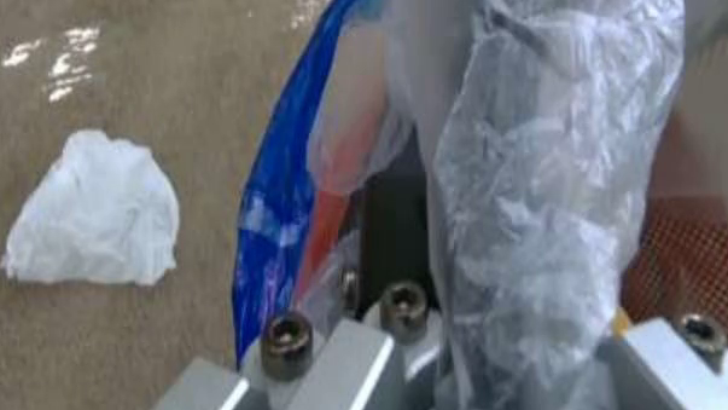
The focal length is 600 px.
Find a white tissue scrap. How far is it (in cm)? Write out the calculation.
Location: (100, 218)
Edge pixels: (23, 205), (178, 209)
Size in the image = √((178 - 23)² + (209 - 205)²) = 155 px
Physical size ≈ 10.4 cm
Distance = focal length × physical size / size in the image = 600 × 10.4 / 155 = 40.3 cm
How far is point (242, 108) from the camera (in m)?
0.515
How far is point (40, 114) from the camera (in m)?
0.441
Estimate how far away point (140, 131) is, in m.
0.470
